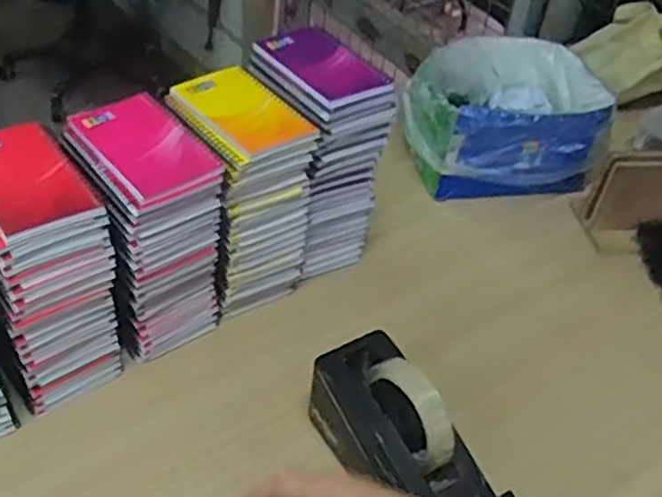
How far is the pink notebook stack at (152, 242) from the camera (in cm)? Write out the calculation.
Edges: (124, 98), (205, 333)
Actual size ≈ 24.7 cm
Apparent size = √((205 − 124)² + (333 − 98)²) = 249 px
Focal length ≈ 700 px
Depth = focal length × actual size ÷ apparent size = 700 × 24.7 ÷ 249 = 69.4 cm
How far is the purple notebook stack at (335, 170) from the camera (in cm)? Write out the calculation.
Edges: (300, 27), (359, 260)
Actual size ≈ 26.3 cm
Apparent size = √((359 − 300)² + (260 − 27)²) = 240 px
Depth = focal length × actual size ÷ apparent size = 700 × 26.3 ÷ 240 = 76.7 cm
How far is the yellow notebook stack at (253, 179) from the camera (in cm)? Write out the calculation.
Edges: (227, 67), (289, 293)
Actual size ≈ 25.0 cm
Apparent size = √((289 − 227)² + (293 − 67)²) = 234 px
Depth = focal length × actual size ÷ apparent size = 700 × 25.0 ÷ 234 = 74.8 cm
